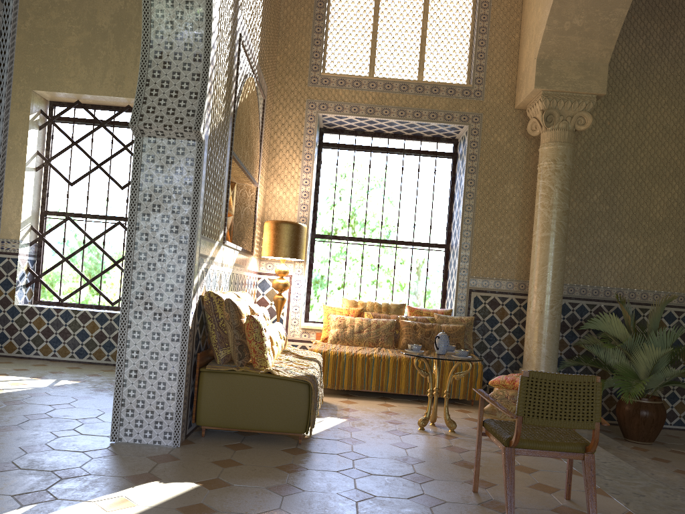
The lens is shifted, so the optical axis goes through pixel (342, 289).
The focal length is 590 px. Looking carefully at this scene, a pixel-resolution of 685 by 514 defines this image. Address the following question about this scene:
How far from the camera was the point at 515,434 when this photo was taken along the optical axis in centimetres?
459

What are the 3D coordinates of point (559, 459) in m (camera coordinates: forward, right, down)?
(6.72, 2.46, 1.92)

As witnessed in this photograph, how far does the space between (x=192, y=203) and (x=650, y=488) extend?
5.38 meters

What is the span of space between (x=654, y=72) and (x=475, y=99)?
11.1 feet

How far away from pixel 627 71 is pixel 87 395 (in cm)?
1080

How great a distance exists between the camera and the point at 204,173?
6.21 metres

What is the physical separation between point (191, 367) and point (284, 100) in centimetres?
639

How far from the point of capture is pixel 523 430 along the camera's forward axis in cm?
502

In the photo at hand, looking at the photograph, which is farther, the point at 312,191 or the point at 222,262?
the point at 312,191

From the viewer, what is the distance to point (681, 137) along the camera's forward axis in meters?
11.0

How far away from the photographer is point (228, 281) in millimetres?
8054

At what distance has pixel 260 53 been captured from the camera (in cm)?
916

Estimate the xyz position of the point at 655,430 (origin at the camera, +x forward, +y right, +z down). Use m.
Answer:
(9.46, 5.00, 2.24)

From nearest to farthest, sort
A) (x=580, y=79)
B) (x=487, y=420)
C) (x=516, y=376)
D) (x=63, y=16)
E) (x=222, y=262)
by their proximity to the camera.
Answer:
1. (x=487, y=420)
2. (x=222, y=262)
3. (x=516, y=376)
4. (x=580, y=79)
5. (x=63, y=16)

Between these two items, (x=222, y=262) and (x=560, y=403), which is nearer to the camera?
(x=560, y=403)

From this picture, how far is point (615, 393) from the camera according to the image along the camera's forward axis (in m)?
11.0

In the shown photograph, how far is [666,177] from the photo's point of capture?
36.2ft

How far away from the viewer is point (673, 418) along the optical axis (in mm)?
11013

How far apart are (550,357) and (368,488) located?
19.5ft

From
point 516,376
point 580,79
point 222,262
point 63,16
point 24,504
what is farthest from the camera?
point 63,16

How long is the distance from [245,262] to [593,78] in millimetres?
6533

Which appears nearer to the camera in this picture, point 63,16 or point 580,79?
point 580,79

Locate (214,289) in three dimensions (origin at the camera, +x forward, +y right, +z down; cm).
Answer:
(719, -155, -1)
